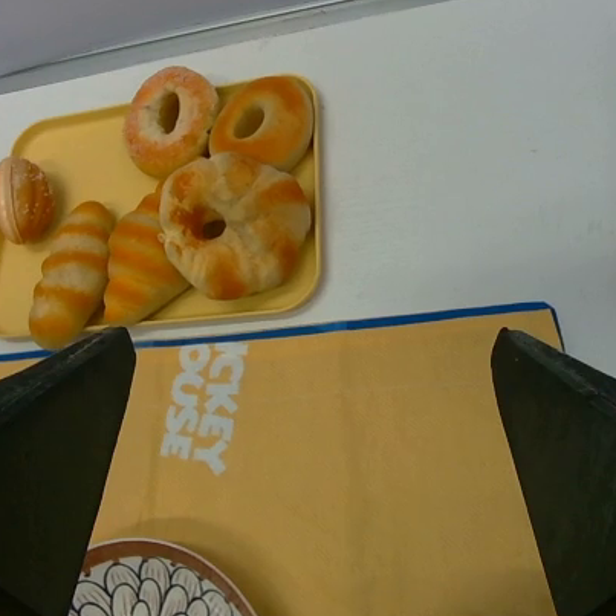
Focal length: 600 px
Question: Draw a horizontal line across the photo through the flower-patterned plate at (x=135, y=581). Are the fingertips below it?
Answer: No.

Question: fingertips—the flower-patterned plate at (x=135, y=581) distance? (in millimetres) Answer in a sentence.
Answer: The flower-patterned plate at (x=135, y=581) is located 326 mm from the end effector's fingertips.

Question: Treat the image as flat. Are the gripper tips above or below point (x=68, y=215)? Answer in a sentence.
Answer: In the image, the gripper tips are below point (x=68, y=215).

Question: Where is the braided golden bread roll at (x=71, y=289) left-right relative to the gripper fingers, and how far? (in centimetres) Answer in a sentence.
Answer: The off-center distance of the braided golden bread roll at (x=71, y=289) from the gripper centerline is 18.4 cm left.

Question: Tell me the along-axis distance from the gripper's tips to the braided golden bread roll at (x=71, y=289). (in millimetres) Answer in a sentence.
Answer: The approach-axis offset between the TCP and the braided golden bread roll at (x=71, y=289) is 202 mm.

